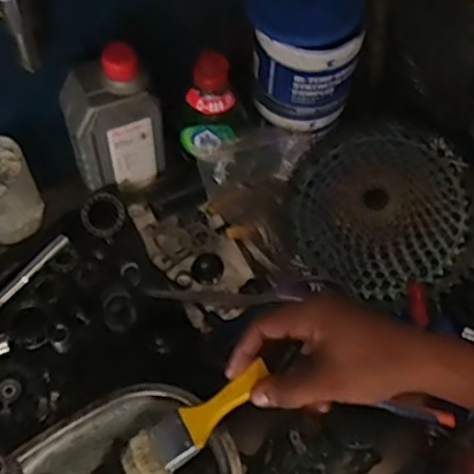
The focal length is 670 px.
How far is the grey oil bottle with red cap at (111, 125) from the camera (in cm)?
61.8
